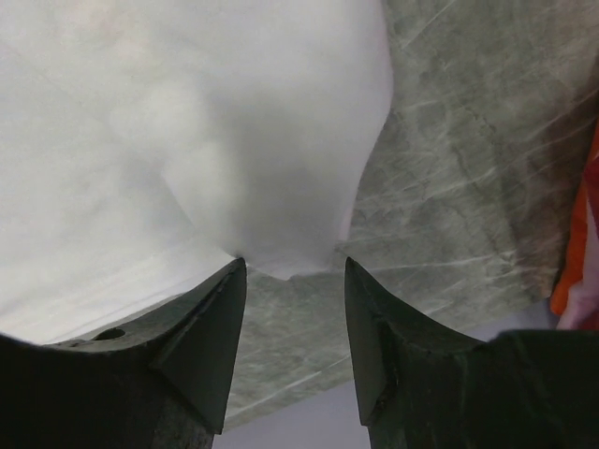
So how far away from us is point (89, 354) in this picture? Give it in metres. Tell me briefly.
The camera is separated from point (89, 354) by 0.044 meters.
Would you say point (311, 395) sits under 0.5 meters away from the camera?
Yes
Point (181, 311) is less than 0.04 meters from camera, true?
No
